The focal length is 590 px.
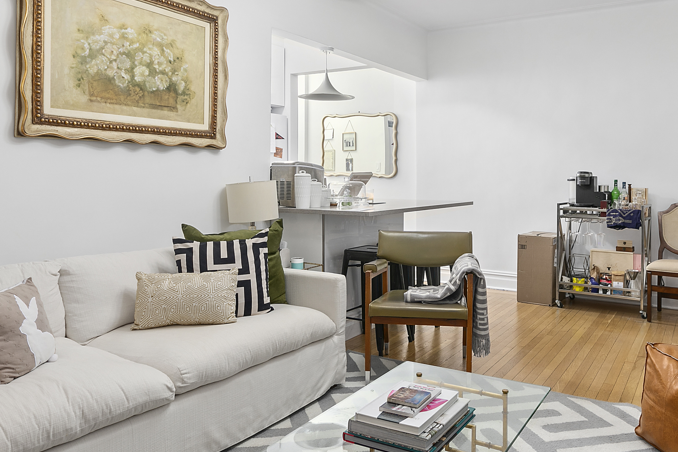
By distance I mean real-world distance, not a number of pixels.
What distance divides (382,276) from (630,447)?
1.66 m

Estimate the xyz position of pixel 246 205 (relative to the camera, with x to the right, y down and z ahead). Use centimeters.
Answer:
(-53, -13, 357)

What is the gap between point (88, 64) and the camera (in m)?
2.98

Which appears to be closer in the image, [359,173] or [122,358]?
[122,358]

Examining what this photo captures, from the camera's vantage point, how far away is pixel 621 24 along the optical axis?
5.01 metres

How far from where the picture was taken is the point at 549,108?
5471mm

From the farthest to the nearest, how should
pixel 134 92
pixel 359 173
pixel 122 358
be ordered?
pixel 359 173
pixel 134 92
pixel 122 358

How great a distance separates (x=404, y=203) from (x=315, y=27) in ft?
4.92

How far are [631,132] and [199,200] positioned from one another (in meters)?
3.81

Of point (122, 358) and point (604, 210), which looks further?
point (604, 210)

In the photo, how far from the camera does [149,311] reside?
2.72 m

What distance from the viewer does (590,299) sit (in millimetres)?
5088

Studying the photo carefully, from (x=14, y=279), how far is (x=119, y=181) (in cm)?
84

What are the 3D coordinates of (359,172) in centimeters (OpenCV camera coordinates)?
(21, -51, 551)

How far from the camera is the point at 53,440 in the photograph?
192cm

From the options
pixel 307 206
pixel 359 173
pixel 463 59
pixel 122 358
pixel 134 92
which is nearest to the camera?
pixel 122 358

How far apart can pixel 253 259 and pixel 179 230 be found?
29.5 inches

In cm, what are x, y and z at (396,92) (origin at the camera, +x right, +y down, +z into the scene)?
(67, -153, 658)

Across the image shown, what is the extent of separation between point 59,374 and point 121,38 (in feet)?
5.84

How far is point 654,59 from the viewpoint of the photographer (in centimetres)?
488

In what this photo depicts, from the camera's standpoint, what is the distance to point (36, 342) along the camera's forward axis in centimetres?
218

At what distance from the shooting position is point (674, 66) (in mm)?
4783

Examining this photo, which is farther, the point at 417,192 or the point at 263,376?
the point at 417,192
